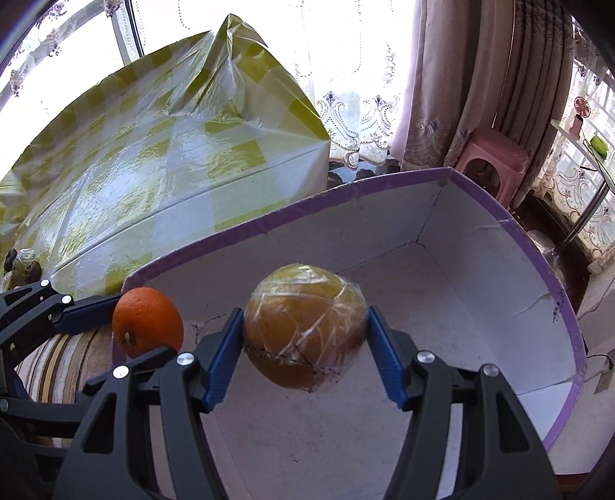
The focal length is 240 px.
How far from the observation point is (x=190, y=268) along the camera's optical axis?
0.521 ft

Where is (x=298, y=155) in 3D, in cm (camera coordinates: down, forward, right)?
(-8.7, 20.0, -0.7)

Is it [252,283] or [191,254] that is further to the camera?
[252,283]

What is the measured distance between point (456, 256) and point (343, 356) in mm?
202

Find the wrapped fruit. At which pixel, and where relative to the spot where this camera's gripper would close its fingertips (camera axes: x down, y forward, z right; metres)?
[304,327], offset (-0.007, -0.038, -0.002)

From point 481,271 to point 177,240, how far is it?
0.922ft

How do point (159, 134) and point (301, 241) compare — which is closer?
point (301, 241)

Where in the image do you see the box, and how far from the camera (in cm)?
(481, 308), 20.2 cm

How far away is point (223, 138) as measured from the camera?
0.245 m

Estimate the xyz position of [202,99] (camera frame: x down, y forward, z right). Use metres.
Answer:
(-0.245, 0.291, -0.165)

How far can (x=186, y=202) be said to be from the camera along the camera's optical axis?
185mm

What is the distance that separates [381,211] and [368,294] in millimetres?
91

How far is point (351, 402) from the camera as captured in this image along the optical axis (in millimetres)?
183

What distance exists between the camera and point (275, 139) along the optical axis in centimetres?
22.2

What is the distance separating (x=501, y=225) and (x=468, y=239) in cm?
4.5

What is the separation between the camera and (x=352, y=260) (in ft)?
0.825

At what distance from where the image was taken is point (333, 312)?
0.095 metres

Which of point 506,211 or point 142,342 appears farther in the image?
point 506,211

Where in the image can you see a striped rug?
[65, 358]

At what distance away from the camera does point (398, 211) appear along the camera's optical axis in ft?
0.696
